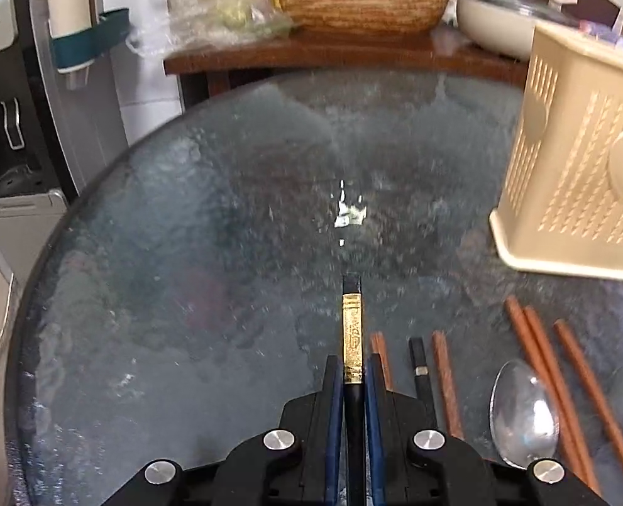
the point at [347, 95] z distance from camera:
18.1in.
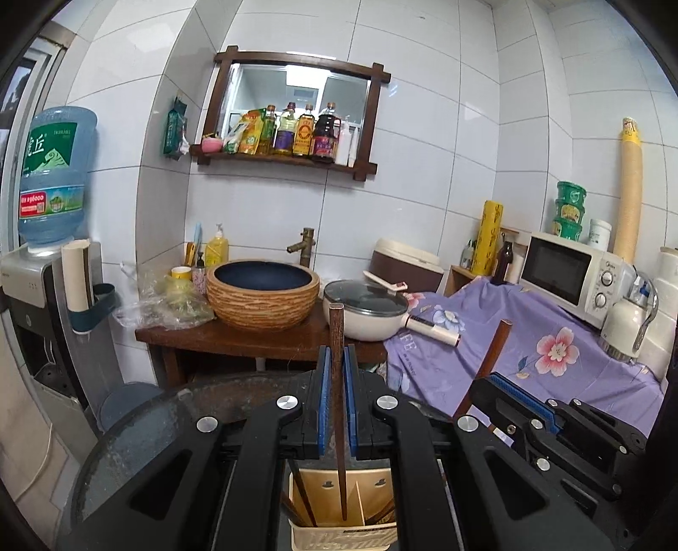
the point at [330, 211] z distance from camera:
42.2in.
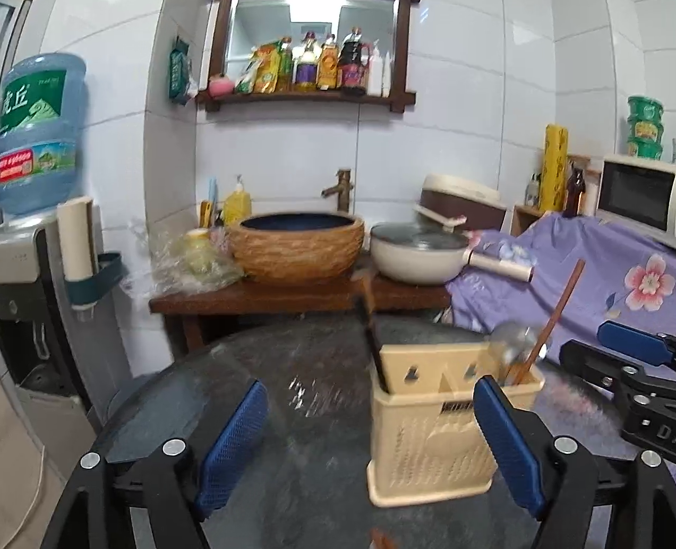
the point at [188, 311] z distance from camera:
30.0in.
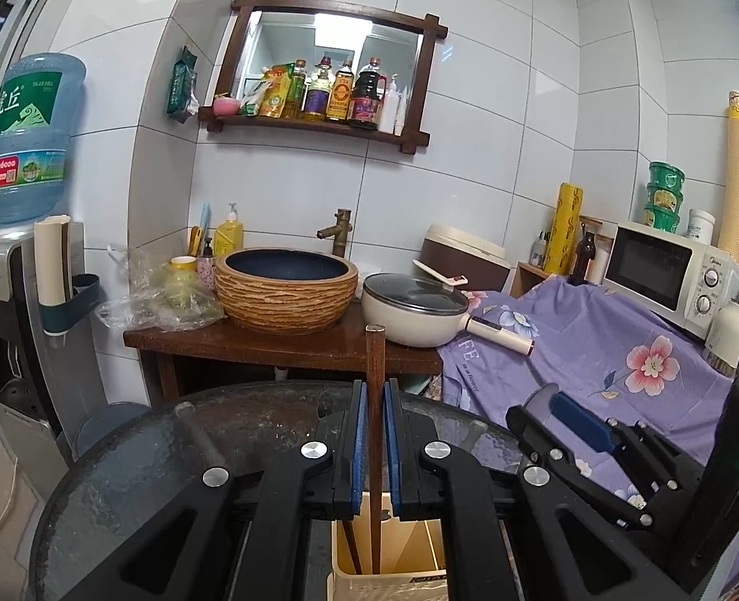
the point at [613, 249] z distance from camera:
32.6in.
